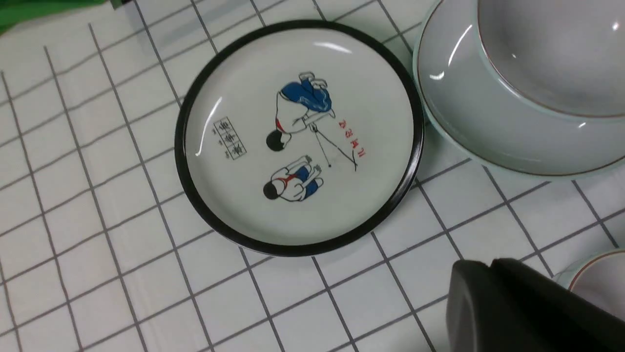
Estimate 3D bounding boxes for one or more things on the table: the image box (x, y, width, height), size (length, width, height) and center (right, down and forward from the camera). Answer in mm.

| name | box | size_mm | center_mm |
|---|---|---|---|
| white plate with black rim | [175, 21, 249, 235] | [181, 180, 22] | [-12, -31, 340] |

